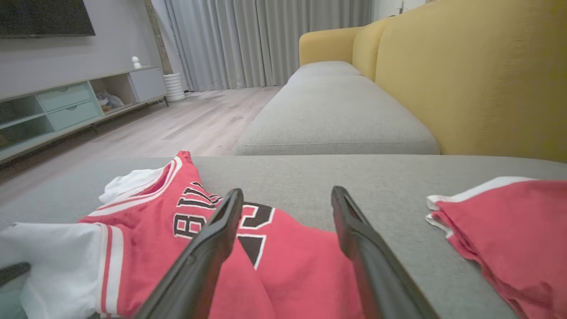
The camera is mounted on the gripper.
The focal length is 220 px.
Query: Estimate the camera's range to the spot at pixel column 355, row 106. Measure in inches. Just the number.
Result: 27.7
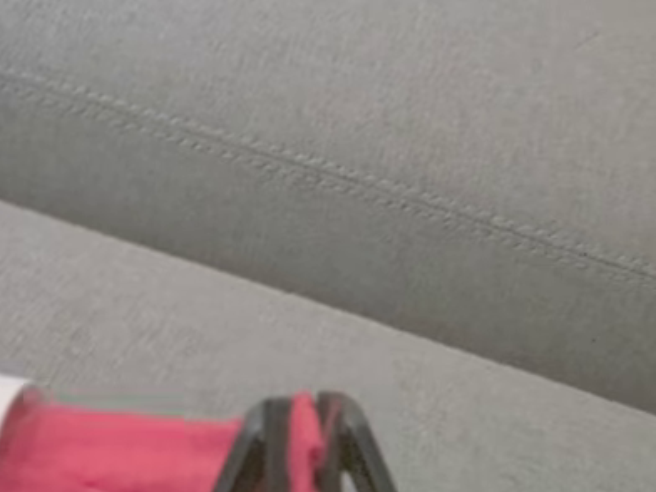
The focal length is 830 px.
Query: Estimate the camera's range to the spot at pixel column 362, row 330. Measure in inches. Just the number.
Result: 11.3
